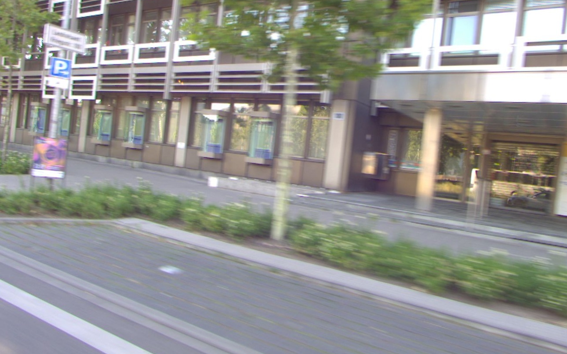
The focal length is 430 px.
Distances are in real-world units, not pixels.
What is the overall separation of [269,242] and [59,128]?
21.3 metres

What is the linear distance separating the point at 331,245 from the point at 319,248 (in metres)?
0.21

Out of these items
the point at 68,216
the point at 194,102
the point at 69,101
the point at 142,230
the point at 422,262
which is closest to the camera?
the point at 422,262

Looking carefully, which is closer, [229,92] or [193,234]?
[193,234]

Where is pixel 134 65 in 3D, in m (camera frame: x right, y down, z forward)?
(-6.71, -4.83, 19.47)

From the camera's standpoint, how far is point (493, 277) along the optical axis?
17.1ft

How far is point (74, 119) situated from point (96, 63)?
14.9 feet

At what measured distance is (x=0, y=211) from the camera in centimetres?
766

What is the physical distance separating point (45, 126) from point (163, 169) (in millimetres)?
10400

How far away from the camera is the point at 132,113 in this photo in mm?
20568

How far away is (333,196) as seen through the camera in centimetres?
1312

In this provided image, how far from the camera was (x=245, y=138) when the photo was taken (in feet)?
64.3

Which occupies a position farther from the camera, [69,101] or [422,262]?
[69,101]

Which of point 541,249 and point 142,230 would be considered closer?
point 142,230

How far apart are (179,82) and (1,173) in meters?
8.24

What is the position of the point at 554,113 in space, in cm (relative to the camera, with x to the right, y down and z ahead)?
(621, -139, 991)

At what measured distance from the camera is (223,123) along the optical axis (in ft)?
58.9

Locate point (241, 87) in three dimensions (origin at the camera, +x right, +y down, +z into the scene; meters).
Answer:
(-1.70, -3.44, 17.30)

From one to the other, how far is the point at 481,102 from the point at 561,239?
3282 millimetres

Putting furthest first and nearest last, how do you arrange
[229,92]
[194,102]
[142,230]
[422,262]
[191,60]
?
[194,102]
[191,60]
[229,92]
[142,230]
[422,262]

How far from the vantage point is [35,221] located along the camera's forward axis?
7223 millimetres

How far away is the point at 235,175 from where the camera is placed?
17411mm

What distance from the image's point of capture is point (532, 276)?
5.41 metres
